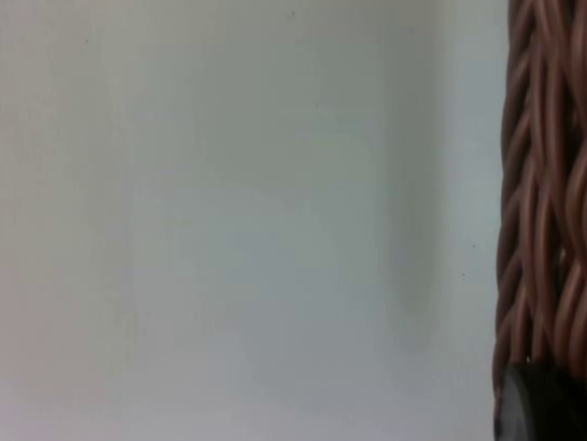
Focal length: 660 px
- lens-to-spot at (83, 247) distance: 25.0 cm
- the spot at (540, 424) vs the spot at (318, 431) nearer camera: The spot at (540, 424)
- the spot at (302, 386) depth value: 30.5 cm
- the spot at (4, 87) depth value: 22.9 cm
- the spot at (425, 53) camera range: 30.2 cm
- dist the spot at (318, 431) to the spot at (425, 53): 18.4 cm
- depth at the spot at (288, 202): 28.4 cm
